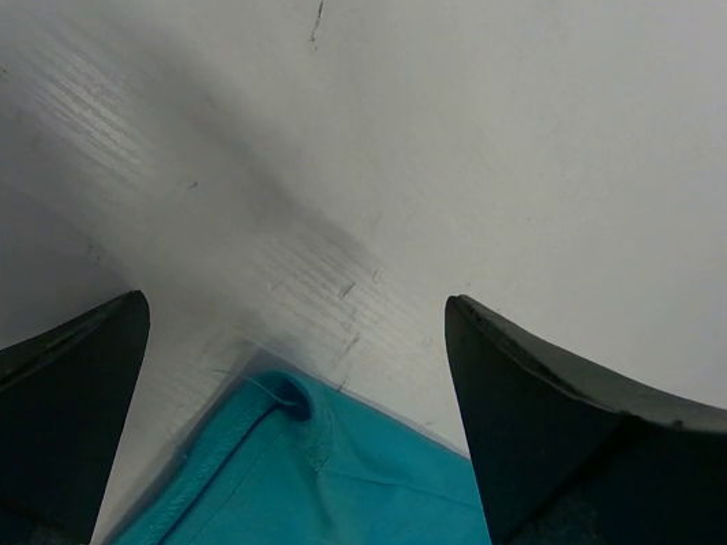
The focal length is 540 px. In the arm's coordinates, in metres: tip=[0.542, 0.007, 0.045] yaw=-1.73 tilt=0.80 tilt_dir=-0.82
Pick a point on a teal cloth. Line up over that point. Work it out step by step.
Teal cloth: pixel (298, 473)
Spot straight below the gripper: (259, 277)
Offset right in the picture ≈ 0.013 m
Offset up in the picture ≈ -0.080 m
Picture right, in the arm's axes = (cos(yaw), sin(yaw)) = (cos(-1.73), sin(-1.73)) = (-0.159, -0.987)
Picture up, in the arm's axes = (-sin(yaw), cos(yaw)) = (0.987, -0.159)
Move = offset right × picture right + offset up × picture up = 0.013 × (-0.159, -0.987) + (-0.080) × (0.987, -0.159) = (-0.081, 0.000) m
Target = tip + move = (0.542, 0.007) + (-0.081, 0.000) = (0.461, 0.007) m
Length of the move = √((-0.081)² + 0.000²) = 0.081 m
Lined up already (within 0.02 m)? 0.081 ≥ 0.02, so no
